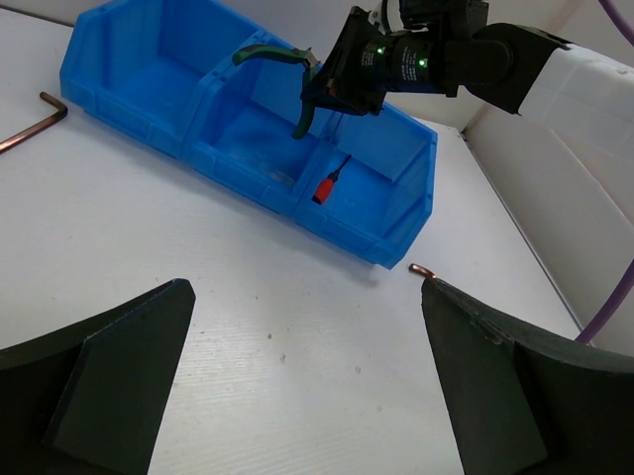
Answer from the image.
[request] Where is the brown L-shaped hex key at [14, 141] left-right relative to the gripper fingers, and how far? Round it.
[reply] My estimate is 13 in to the left.
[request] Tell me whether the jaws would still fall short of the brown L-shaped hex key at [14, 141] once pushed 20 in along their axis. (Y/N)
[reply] N
